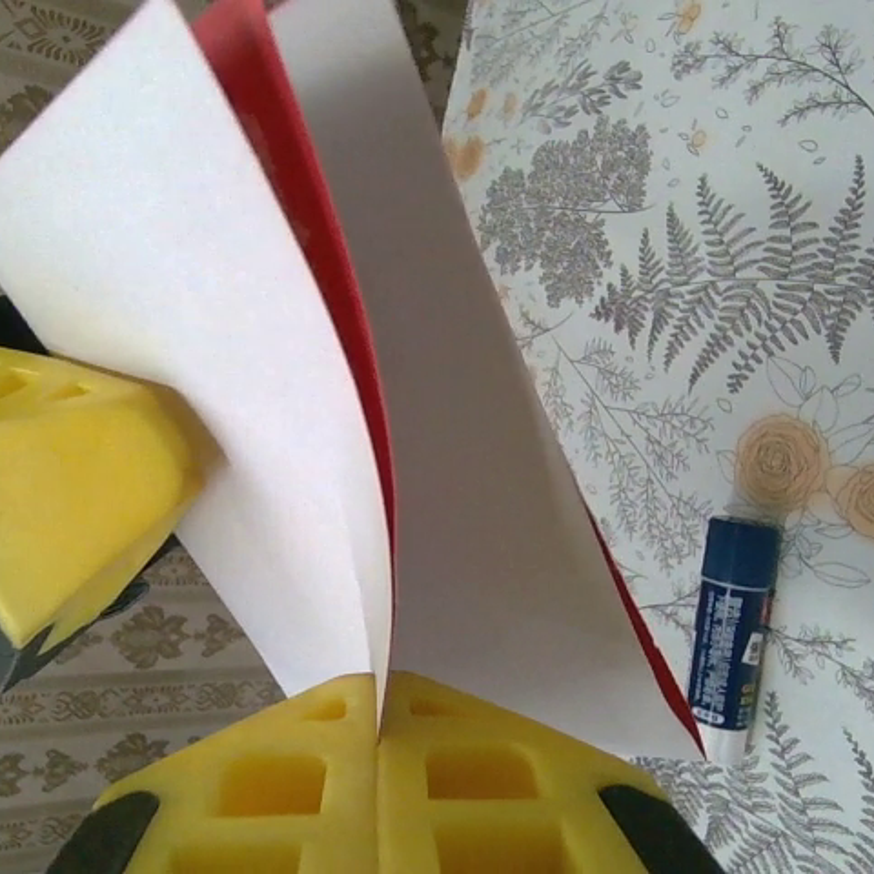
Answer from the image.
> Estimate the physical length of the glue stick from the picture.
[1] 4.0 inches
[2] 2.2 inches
1
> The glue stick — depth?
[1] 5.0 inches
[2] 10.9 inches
2
